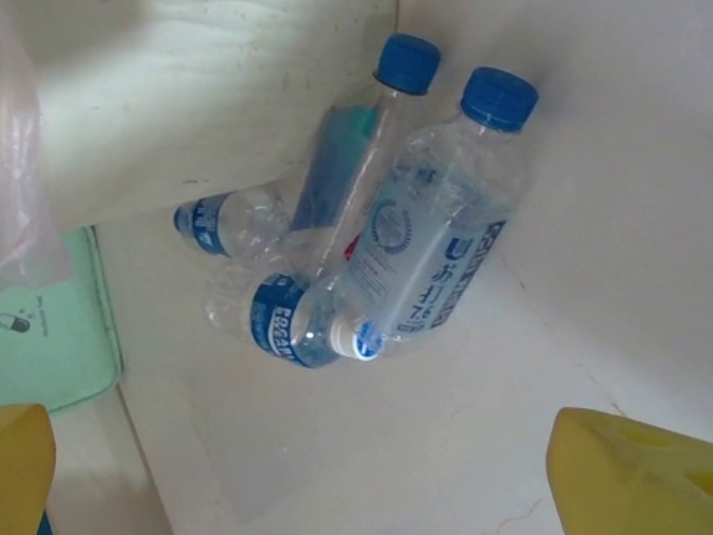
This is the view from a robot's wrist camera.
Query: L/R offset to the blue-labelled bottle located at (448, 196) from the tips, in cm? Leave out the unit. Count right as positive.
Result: 7.0
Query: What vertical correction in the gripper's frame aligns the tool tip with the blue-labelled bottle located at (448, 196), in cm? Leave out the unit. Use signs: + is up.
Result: -3.7
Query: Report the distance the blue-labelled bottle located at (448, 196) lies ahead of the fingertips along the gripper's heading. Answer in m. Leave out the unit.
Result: 0.181
